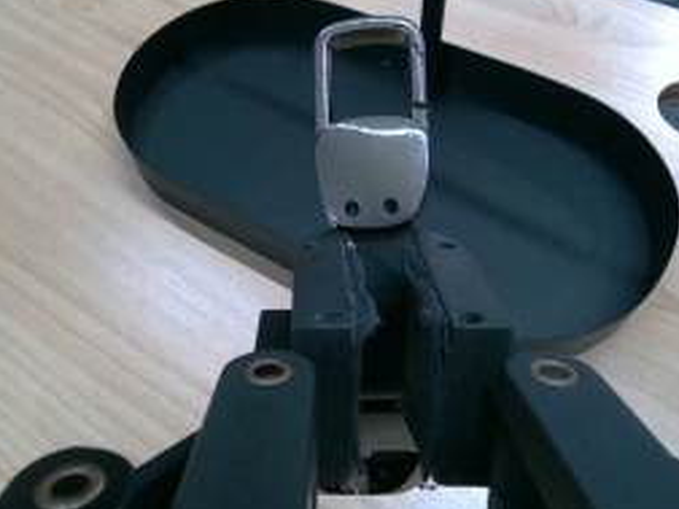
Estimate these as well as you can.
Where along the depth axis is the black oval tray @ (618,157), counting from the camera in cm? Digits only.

30.4

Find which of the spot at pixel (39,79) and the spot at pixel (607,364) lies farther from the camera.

spot at pixel (39,79)

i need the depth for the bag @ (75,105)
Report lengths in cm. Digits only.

not in view

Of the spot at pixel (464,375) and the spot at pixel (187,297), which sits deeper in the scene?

spot at pixel (187,297)

